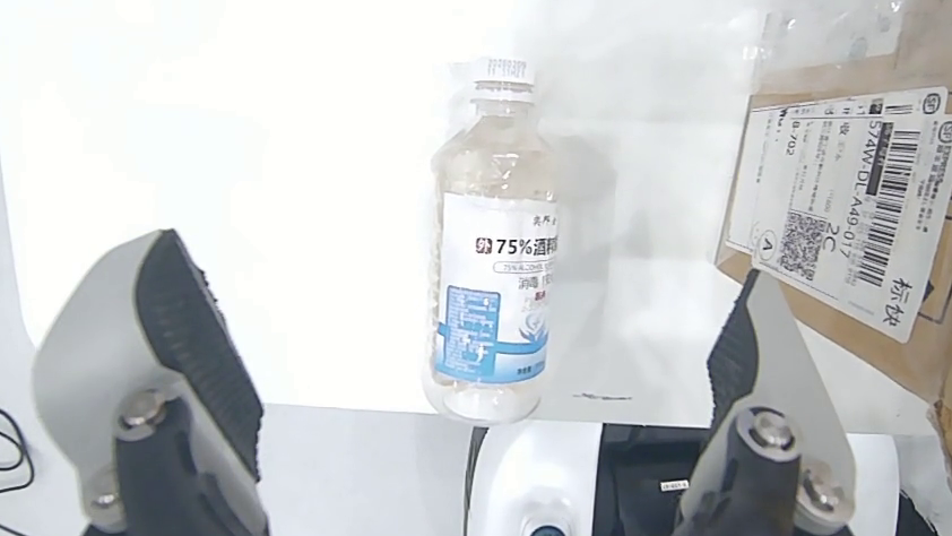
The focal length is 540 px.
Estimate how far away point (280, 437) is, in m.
1.015
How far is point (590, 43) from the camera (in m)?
0.287
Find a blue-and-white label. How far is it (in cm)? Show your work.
Location: (501, 245)
Edge pixels: (489, 383), (502, 199)
Apparent size = sqrt((502 - 489)^2 + (383 - 199)^2) = 184 px
Physical size: about 8.8 cm
Distance from the camera = focal length * physical size / apparent size = 540 * 8.8 / 184 = 25.8 cm
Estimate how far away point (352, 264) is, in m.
0.318
